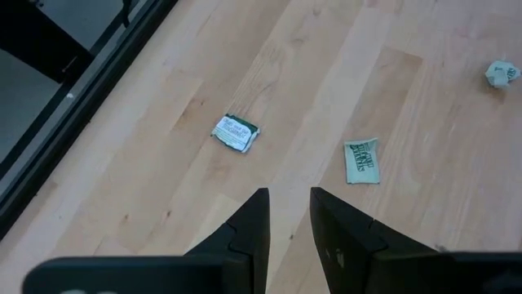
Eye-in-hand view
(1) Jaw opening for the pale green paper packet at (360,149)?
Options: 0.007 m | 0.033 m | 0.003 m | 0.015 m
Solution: 0.033 m
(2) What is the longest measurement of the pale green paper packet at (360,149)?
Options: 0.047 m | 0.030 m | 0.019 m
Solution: 0.047 m
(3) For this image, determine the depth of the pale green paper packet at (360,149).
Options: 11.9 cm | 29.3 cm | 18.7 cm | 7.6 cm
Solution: 29.3 cm
